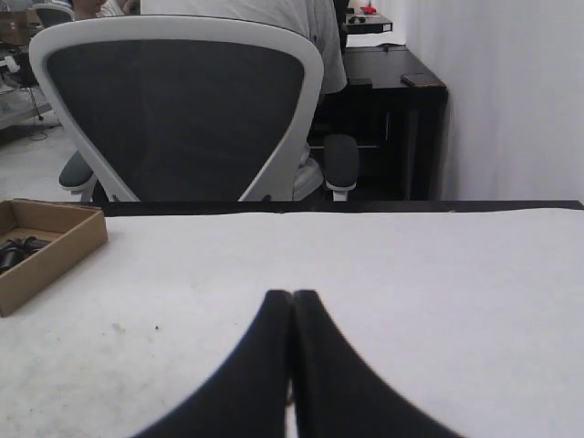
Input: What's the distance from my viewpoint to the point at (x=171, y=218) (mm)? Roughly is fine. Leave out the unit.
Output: 602
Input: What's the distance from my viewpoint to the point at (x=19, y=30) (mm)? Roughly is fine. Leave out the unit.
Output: 2958
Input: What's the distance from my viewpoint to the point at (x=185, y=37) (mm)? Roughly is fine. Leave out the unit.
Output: 710
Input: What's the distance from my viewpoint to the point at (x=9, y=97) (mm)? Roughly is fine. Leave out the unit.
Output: 3331
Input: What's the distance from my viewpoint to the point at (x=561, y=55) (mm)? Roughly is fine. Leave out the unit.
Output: 648
